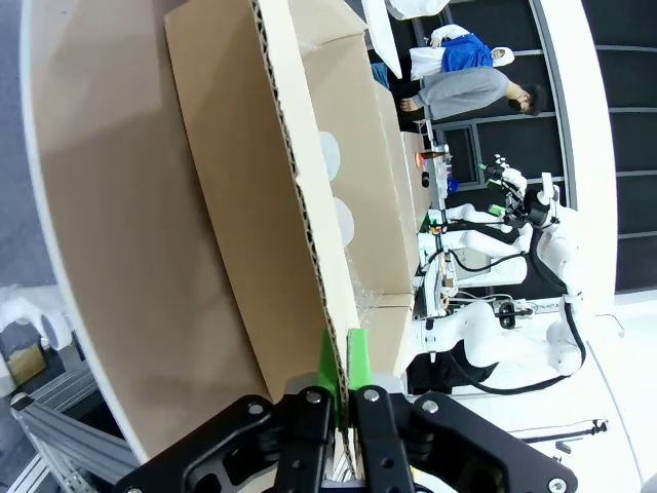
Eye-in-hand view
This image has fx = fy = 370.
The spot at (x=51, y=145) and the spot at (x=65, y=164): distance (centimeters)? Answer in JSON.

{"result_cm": 1.3}

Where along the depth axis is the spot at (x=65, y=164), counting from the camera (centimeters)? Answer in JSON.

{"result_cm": 15.7}

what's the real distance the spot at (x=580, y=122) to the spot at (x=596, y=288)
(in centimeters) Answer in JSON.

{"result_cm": 239.6}

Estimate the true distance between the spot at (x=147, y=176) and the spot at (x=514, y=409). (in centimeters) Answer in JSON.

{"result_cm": 405.0}

